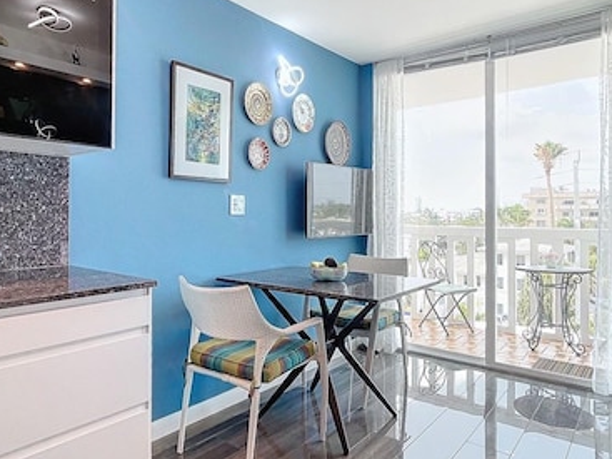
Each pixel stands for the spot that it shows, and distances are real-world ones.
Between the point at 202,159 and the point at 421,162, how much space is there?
6.87ft

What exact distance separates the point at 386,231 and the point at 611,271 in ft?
5.04

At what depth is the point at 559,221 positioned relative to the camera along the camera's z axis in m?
3.47

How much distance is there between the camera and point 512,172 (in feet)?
11.5

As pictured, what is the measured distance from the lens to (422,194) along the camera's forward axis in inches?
154

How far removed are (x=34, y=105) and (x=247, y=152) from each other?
1555 mm

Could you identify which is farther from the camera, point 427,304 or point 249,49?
point 427,304

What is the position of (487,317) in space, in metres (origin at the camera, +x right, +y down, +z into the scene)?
(1.38, 0.66, 3.61)

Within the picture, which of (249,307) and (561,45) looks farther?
(561,45)

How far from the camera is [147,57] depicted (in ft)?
7.30

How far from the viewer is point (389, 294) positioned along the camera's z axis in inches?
90.6

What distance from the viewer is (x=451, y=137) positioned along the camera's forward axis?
374 cm

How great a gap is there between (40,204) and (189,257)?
0.90 metres

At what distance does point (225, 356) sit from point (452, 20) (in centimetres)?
267

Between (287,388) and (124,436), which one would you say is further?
(287,388)

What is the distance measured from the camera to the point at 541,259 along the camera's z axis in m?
3.77

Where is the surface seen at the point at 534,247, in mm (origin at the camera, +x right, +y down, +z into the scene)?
(1815, 125, 3751)

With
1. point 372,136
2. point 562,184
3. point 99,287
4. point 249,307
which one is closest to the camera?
point 99,287

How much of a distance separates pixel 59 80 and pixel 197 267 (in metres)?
1.33

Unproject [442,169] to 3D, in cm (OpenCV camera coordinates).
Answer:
(113, -52, 381)

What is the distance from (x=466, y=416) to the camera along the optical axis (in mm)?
2780

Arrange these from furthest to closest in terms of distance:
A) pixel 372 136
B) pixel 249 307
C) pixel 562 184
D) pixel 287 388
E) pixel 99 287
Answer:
pixel 372 136, pixel 562 184, pixel 287 388, pixel 249 307, pixel 99 287

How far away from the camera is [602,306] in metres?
3.04
